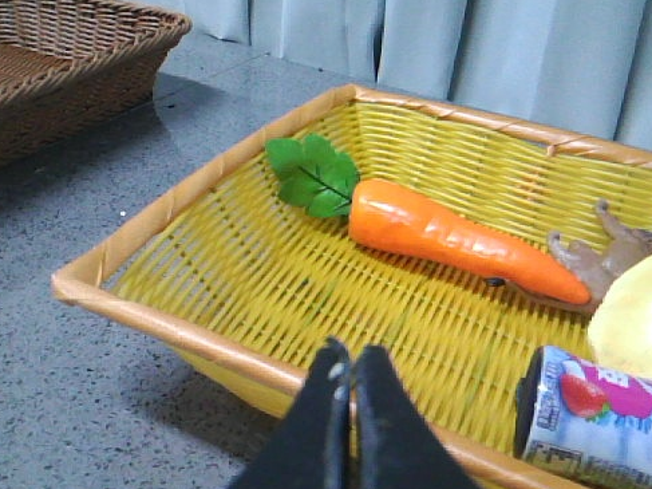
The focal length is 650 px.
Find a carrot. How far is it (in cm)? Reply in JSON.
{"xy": [394, 220], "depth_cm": 37.1}
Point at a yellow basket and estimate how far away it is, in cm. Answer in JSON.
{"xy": [221, 271], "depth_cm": 32.8}
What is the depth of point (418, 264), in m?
0.392
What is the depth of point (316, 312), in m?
0.340
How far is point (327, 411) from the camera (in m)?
0.089
